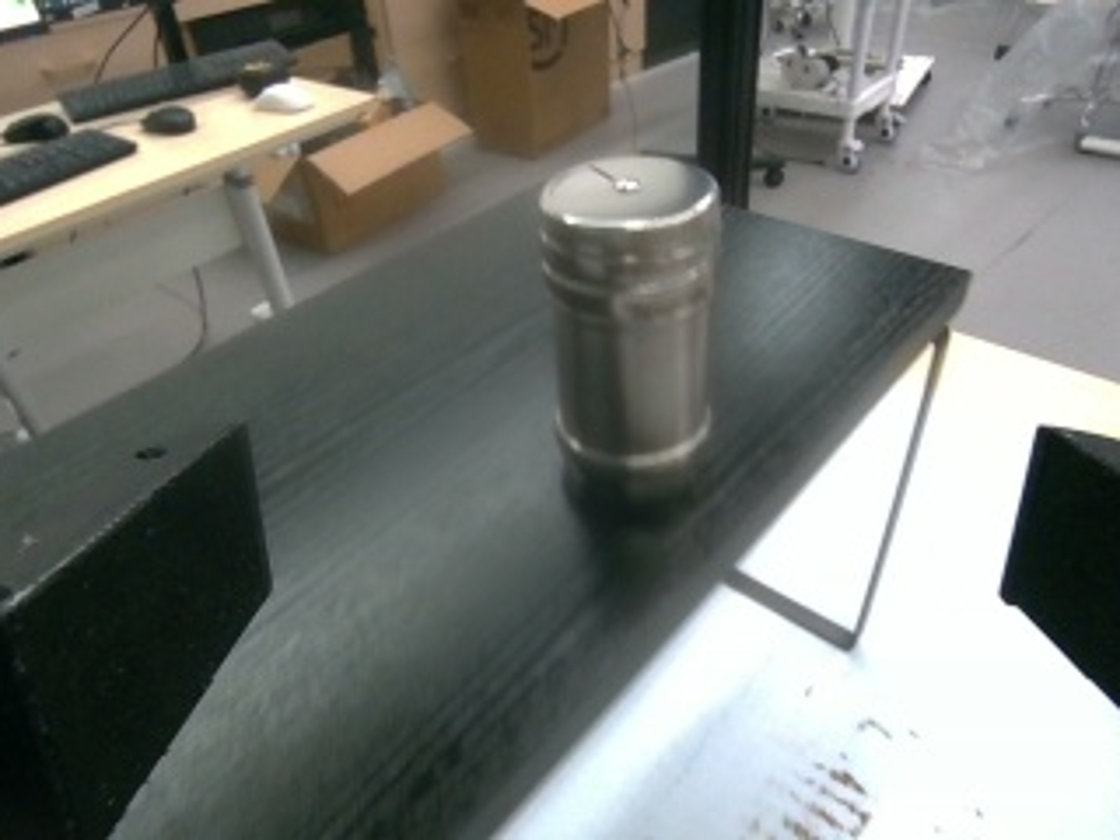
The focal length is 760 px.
Before I do anything, I need to know how wide the cylinder at pixel <628, 330> is. (in centimetres)

3.6 cm

